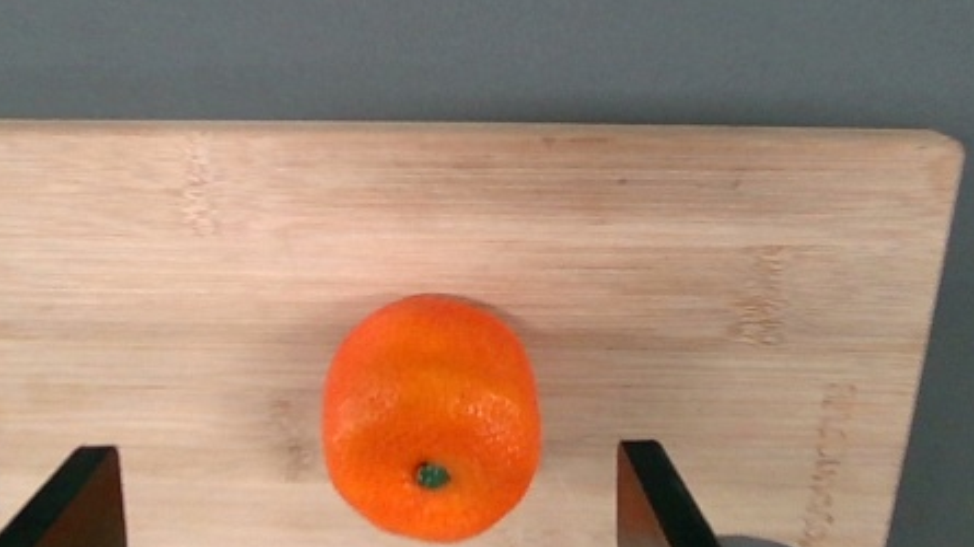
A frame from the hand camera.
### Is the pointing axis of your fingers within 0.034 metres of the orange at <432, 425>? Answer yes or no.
yes

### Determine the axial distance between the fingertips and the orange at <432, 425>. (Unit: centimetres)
around 6.6 centimetres

